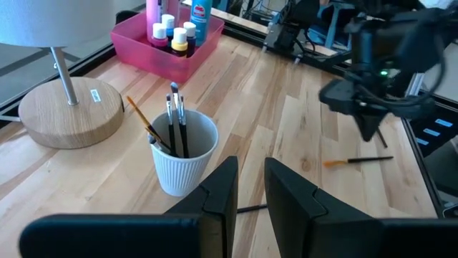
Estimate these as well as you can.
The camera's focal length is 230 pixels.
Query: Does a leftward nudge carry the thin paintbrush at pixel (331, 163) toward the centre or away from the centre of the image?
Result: toward the centre
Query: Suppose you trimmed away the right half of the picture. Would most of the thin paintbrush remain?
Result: no
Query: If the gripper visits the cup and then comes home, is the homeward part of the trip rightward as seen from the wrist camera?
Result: yes
